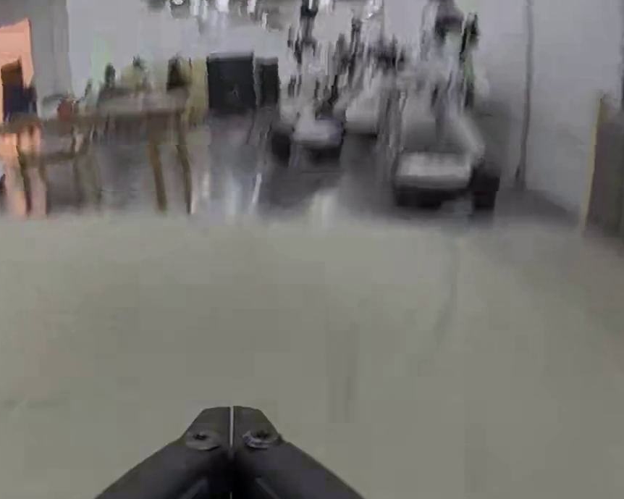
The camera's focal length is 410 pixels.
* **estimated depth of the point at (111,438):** 40 cm
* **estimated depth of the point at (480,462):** 40 cm
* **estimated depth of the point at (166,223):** 107 cm
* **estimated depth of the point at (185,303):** 69 cm
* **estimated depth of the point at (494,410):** 47 cm
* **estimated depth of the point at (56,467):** 34 cm
